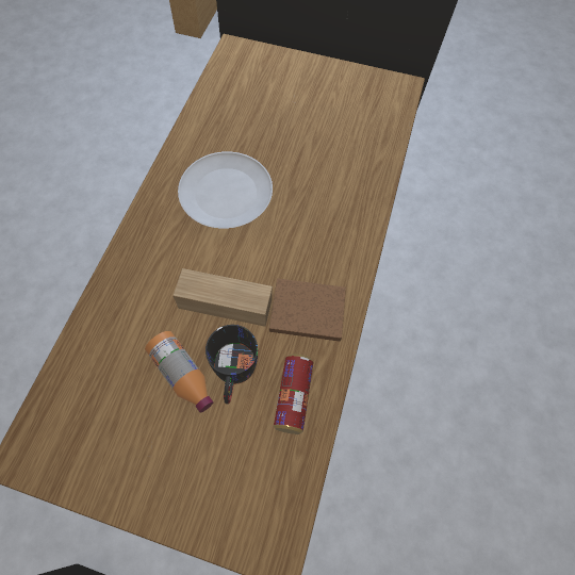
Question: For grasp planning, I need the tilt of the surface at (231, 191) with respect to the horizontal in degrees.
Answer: About 0 degrees

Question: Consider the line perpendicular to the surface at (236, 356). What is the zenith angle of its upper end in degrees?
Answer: About 0 degrees

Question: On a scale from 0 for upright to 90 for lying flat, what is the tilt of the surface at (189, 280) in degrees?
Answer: About 90 degrees

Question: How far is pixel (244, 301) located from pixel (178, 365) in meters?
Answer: About 0.168 meters

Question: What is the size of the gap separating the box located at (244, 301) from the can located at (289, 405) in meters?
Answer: About 0.080 meters

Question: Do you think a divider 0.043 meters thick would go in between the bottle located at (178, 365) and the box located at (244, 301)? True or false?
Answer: True

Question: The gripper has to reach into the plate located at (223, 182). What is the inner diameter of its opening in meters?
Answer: About 0.206 meters

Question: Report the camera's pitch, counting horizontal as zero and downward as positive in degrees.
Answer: About 64 degrees

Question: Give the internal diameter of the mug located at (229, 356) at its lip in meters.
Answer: About 0.087 meters

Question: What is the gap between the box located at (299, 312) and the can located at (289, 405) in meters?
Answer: About 0.052 meters

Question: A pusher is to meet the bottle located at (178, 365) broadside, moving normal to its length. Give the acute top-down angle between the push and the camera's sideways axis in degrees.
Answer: About 44 degrees

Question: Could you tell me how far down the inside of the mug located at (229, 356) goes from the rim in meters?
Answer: About 0.085 meters

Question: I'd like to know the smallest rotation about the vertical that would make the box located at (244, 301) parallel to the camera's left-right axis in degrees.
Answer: About 12 degrees

